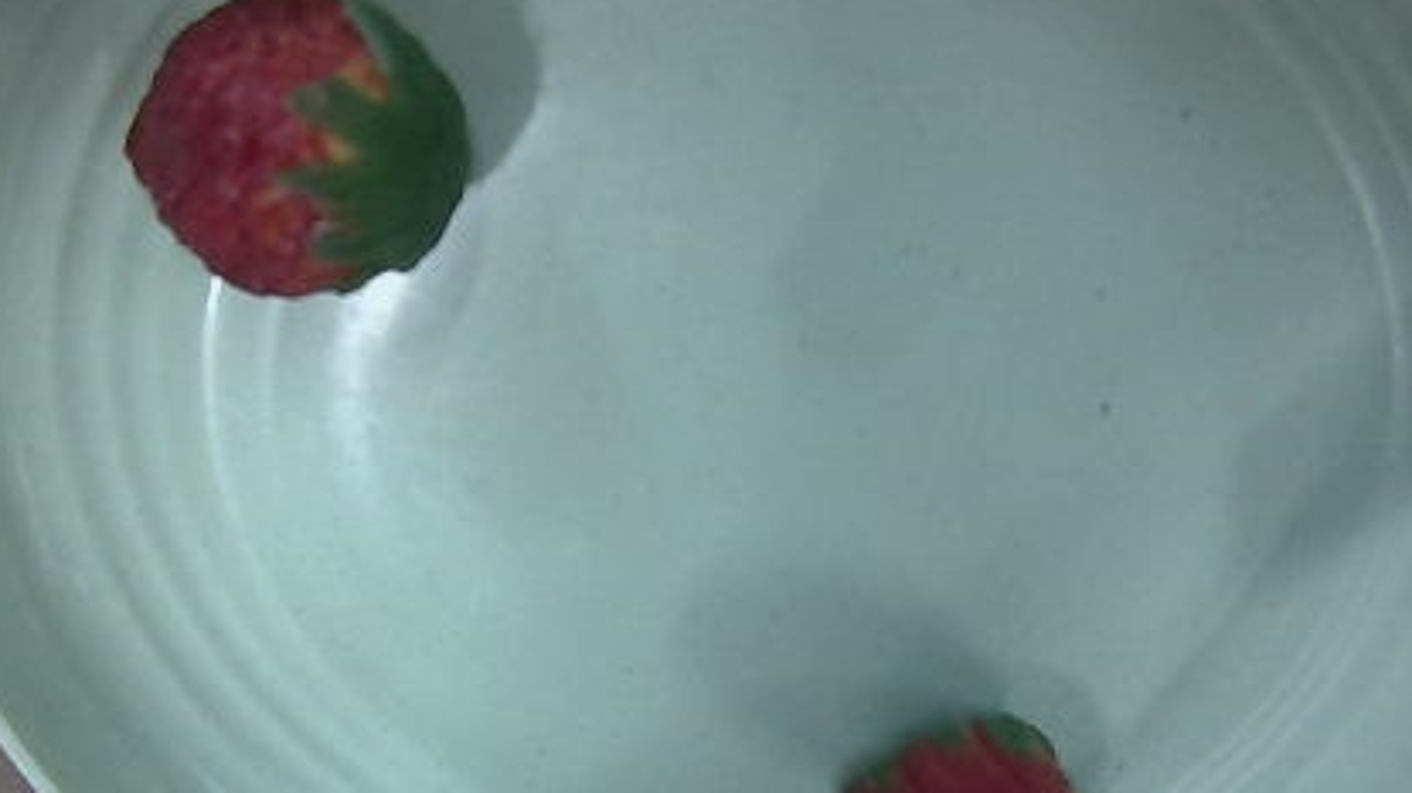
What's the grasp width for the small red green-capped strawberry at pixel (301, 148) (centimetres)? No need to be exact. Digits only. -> 3
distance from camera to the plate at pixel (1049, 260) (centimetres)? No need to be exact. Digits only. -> 18
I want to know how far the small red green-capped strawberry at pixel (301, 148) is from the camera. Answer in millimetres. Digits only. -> 154
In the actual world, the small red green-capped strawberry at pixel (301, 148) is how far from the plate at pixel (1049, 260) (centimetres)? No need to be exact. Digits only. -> 8
